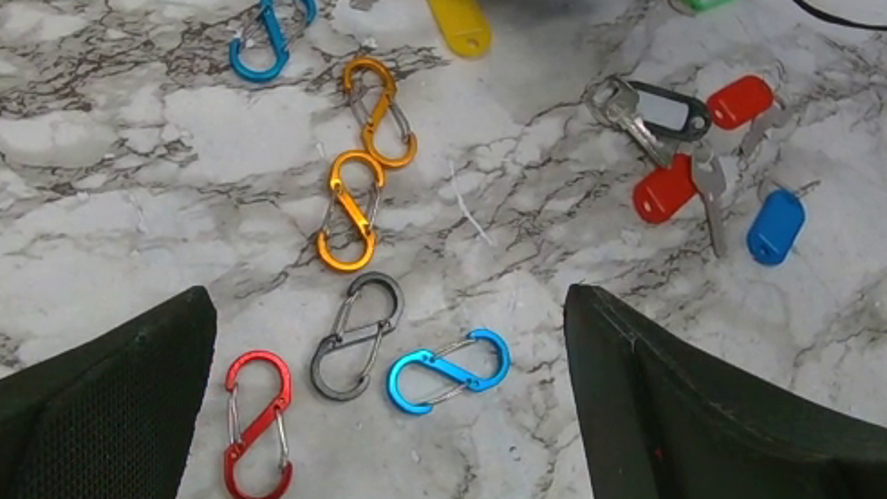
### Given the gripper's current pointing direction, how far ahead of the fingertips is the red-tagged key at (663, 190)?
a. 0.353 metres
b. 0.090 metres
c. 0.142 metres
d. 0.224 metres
c

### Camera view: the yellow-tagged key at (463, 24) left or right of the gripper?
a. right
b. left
a

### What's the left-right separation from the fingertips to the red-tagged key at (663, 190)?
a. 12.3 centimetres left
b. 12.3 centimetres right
b

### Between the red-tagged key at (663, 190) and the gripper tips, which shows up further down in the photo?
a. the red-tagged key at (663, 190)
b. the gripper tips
b

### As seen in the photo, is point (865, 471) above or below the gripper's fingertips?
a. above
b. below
b

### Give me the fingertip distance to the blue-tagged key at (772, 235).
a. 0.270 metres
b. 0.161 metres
a

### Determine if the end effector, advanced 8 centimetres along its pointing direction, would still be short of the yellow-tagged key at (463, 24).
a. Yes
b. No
a

